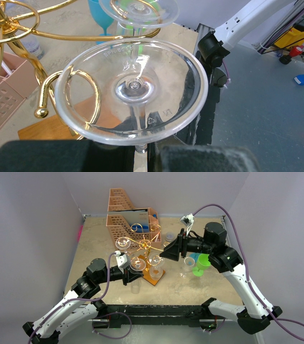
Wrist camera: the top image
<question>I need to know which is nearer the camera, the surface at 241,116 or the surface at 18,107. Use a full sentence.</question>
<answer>Between the surface at 18,107 and the surface at 241,116, the nearer to the camera turns out to be the surface at 18,107.</answer>
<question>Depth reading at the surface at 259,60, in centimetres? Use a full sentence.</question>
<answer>Seen from the camera, the surface at 259,60 lies at a depth of 67.4 cm.</answer>
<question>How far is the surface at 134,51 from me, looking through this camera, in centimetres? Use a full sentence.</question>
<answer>The estimated depth of the surface at 134,51 from the camera is 9.6 cm.</answer>
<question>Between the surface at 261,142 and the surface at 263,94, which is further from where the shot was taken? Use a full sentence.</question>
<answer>Of the surface at 263,94 and the surface at 261,142, the more remote from the camera is the surface at 263,94.</answer>
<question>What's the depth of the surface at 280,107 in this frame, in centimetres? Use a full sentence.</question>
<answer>Along the camera's viewing axis, the surface at 280,107 is 54.7 cm out.</answer>
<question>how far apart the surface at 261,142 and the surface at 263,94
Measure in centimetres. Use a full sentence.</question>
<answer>The distance separating the surface at 261,142 and the surface at 263,94 is roughly 19.8 cm.</answer>
